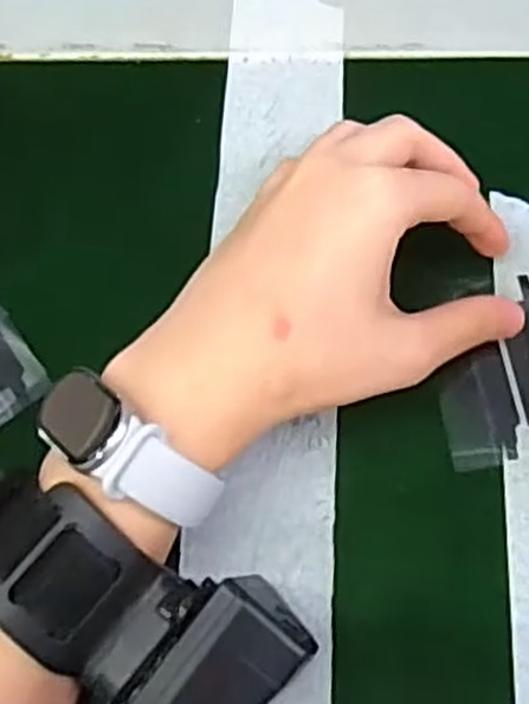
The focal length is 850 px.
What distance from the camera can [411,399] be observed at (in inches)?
12.29

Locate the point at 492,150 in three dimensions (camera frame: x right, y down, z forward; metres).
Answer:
(0.095, -0.084, 0.343)

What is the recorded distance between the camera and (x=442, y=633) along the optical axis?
0.286 metres

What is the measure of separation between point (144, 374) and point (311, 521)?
8.7cm

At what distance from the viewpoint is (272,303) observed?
0.832 feet

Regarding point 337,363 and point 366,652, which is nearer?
point 337,363

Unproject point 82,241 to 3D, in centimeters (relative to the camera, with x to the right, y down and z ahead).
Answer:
(-11.8, -7.4, 55.6)

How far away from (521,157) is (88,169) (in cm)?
30.1

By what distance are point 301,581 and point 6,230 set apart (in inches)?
12.67

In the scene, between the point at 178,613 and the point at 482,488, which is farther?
the point at 482,488

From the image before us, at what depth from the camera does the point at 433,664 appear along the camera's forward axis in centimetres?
28.4

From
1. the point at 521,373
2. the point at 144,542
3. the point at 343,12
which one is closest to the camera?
the point at 144,542

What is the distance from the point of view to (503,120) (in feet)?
1.141

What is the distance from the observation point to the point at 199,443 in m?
0.250

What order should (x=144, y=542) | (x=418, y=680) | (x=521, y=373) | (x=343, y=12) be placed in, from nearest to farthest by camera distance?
(x=144, y=542) → (x=418, y=680) → (x=521, y=373) → (x=343, y=12)

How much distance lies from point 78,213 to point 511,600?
36.7cm

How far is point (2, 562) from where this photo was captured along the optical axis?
240mm

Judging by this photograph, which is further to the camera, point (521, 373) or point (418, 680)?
point (521, 373)

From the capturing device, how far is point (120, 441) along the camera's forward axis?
0.234 metres

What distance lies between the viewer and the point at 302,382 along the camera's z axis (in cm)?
25.8

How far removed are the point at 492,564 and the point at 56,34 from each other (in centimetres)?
28.6

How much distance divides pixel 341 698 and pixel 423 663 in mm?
27

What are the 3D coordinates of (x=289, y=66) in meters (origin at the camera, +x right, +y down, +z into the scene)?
(0.011, -0.128, 0.364)
